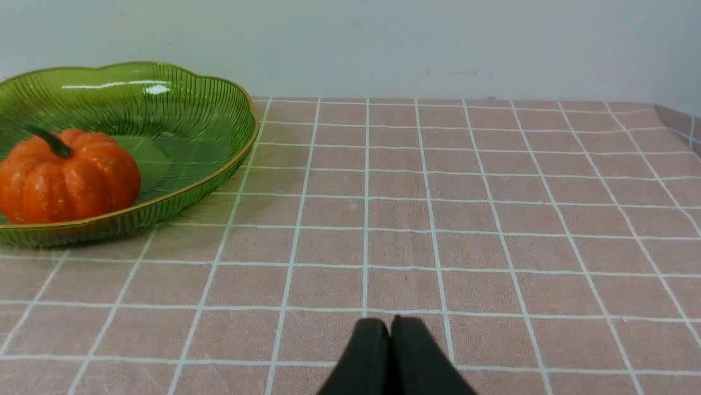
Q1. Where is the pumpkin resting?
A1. In the green glass-like dish.

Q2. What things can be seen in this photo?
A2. A small pumpkin, a green dish, a tiled surface, a wall and dark gripper tips.

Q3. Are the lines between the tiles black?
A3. No, they are pale, close to white.

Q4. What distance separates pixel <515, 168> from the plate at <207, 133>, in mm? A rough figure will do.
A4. approx. 258 millimeters

